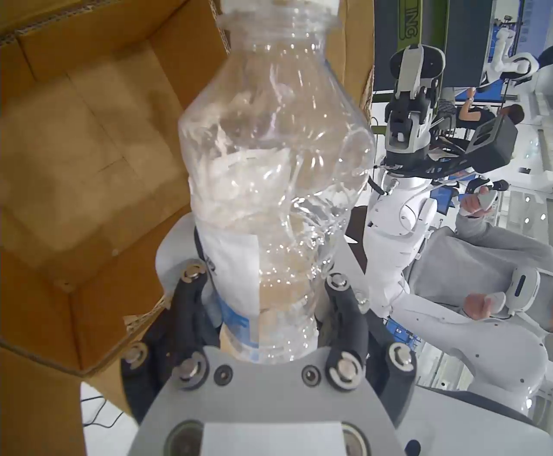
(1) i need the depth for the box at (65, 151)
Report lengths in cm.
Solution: 23.2
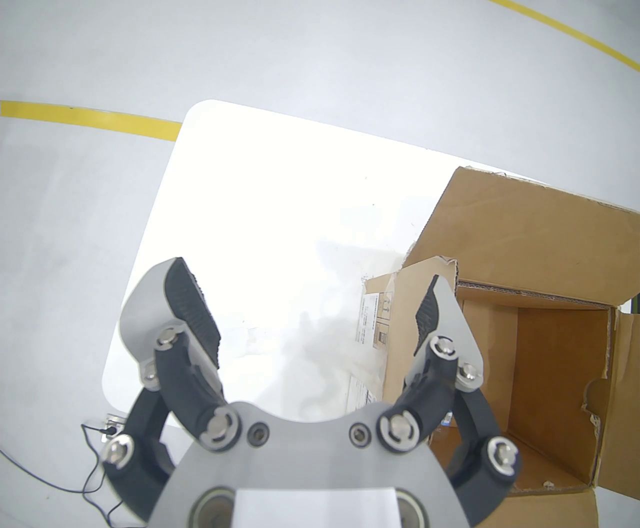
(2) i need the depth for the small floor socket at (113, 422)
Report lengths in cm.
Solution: 88.8
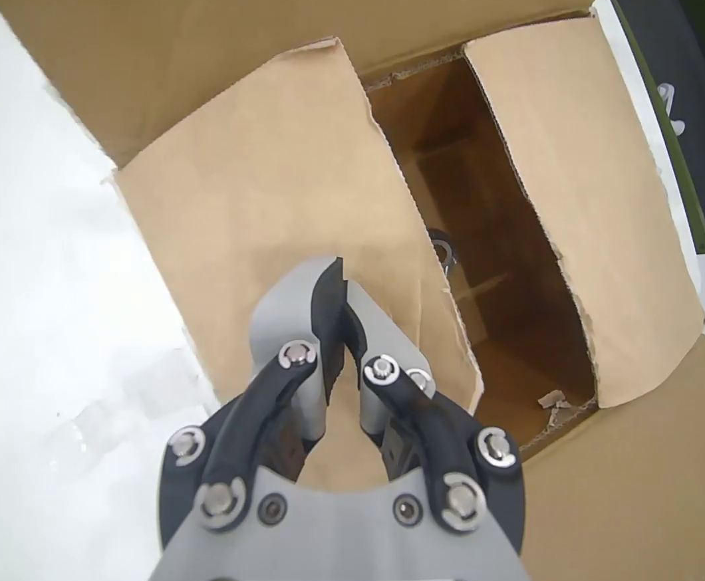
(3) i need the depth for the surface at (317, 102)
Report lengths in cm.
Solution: 14.5
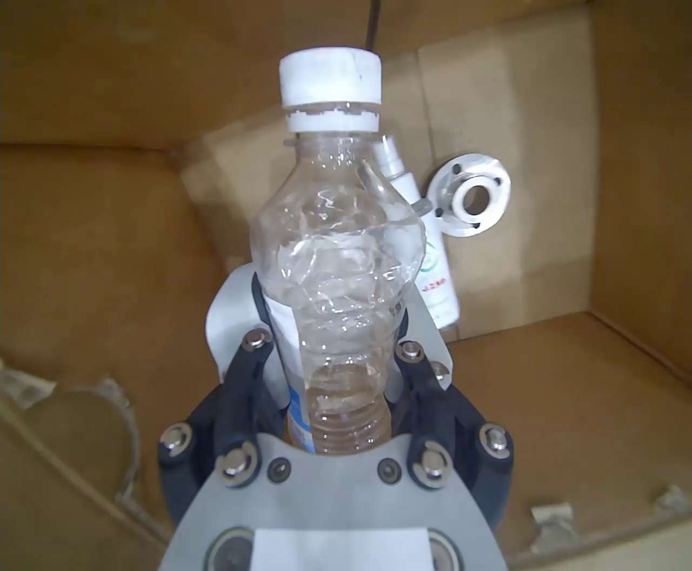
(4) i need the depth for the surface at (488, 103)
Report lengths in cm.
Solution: 15.9
